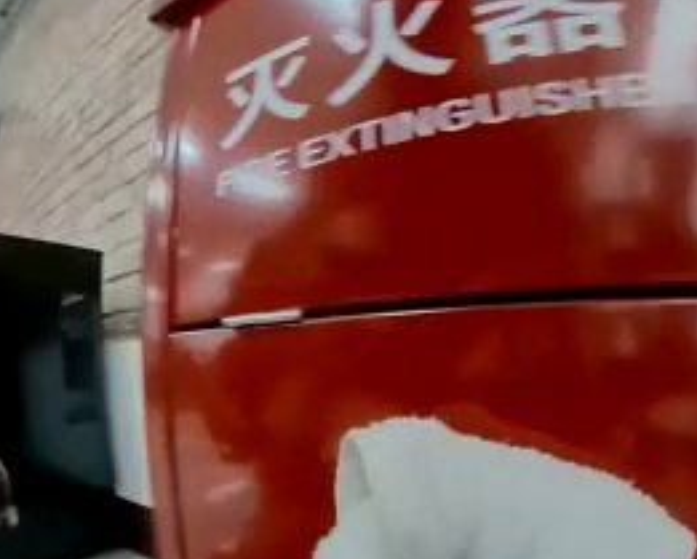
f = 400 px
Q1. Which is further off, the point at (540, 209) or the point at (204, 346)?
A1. the point at (204, 346)

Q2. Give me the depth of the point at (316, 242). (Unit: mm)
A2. ~148 millimetres

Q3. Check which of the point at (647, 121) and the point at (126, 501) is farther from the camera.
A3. the point at (126, 501)

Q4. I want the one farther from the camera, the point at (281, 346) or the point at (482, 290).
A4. the point at (281, 346)

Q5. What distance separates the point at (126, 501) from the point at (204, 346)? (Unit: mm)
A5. ~566 millimetres

